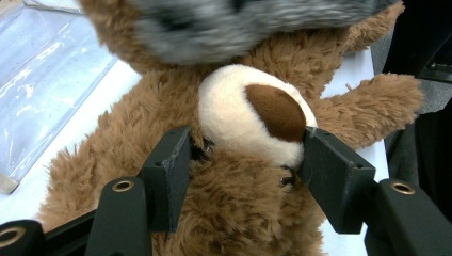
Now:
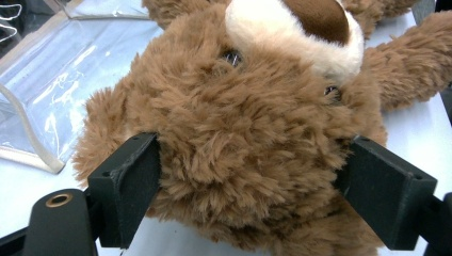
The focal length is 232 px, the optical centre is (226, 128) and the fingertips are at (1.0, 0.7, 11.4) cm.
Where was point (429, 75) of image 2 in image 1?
[371, 132]
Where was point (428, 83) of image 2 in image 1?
[370, 138]
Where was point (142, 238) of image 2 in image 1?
out of view
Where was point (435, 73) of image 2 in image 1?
[376, 130]
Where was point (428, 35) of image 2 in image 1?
[373, 99]
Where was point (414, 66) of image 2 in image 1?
[360, 123]
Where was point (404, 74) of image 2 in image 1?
[352, 128]
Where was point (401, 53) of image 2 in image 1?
[352, 110]
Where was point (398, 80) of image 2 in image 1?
[346, 133]
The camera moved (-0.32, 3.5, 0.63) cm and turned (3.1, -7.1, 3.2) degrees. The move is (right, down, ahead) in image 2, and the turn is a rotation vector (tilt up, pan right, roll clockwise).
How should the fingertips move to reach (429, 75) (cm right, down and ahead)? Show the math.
Match in image 1: (371, 132)
Lens distortion: small
Corrected for the turn = (371, 132) rotated by (-3.1, 7.1, -3.2) degrees = (415, 136)
Disparity in y = 136 - 75 = 61 px
Pixels from centre = 136 - 128 = 8 px
Depth = (focal length × move down - pixels from centre × move ahead) / disparity = (232 × 3.5 - 8 × 0.63) / 61 = (812 - 5.04) / 61 = 806.96 / 61 = 13.2 cm
Right of the camera ≈ 11.7 cm
Down from the camera ≈ -3.0 cm
Offset = (right, down, depth) - fingertips = (11.7, -3.0, 13.2) - (1.0, 0.7, 11.4) = (10.7, -3.7, 1.8) cm
If I closed now, would that point be between the fingertips? no
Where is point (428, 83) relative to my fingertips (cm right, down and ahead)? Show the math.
Match in image 1: (370, 138)
Lens distortion: small
Corrected for the turn = (370, 138) rotated by (-3.1, 7.1, -3.2) degrees = (415, 142)
Disparity in y = 142 - 83 = 59 px
Pixels from centre = 142 - 128 = 14 px
Depth = (focal length × move down - pixels from centre × move ahead) / disparity = (232 × 3.5 - 14 × 0.63) / 59 = (812 - 8.82) / 59 = 803.18 / 59 = 13.6 cm
Right of the camera ≈ 12.0 cm
Down from the camera ≈ -2.6 cm
Offset = (right, down, depth) - fingertips = (12.0, -2.6, 13.6) - (1.0, 0.7, 11.4) = (11.0, -3.3, 2.2) cm
If I closed now, would that point be between the fingertips? no
